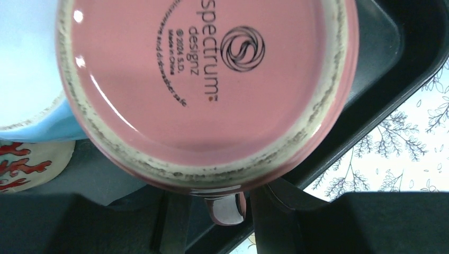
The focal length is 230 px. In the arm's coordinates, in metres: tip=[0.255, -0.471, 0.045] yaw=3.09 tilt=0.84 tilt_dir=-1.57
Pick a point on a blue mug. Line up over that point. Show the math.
Blue mug: at (38, 120)
Where the gripper would land: (222, 158)
Offset right in the image ~ -0.071 m
Offset up in the image ~ 0.023 m
Image right, in the arm's axes = (cos(yaw), sin(yaw)) = (cos(3.09), sin(3.09)) = (-0.999, 0.052)
Image up, in the arm's axes = (-sin(yaw), cos(yaw)) = (-0.052, -0.999)
Move = offset right * image right + offset up * image up = -0.071 * (-0.999, 0.052) + 0.023 * (-0.052, -0.999) = (0.070, -0.027) m
New position = tip + move = (0.255, -0.471) + (0.070, -0.027) = (0.325, -0.498) m
Distance to move = sqrt(0.070**2 + (-0.027)**2) = 0.075 m
Lined up to begin with (within 0.02 m)? 0.075 >= 0.02, so no
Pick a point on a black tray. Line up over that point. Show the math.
Black tray: at (404, 26)
Where the gripper would land: (222, 158)
Offset right in the image ~ 0.127 m
Offset up in the image ~ 0.092 m
Image right, in the arm's axes = (cos(yaw), sin(yaw)) = (cos(3.09), sin(3.09)) = (-0.999, 0.052)
Image up, in the arm's axes = (-sin(yaw), cos(yaw)) = (-0.052, -0.999)
Move = offset right * image right + offset up * image up = 0.127 * (-0.999, 0.052) + 0.092 * (-0.052, -0.999) = (-0.132, -0.085) m
New position = tip + move = (0.255, -0.471) + (-0.132, -0.085) = (0.123, -0.556) m
Distance to move = sqrt((-0.132)**2 + (-0.085)**2) = 0.157 m
Lined up to begin with (within 0.02 m)? 0.157 >= 0.02, so no
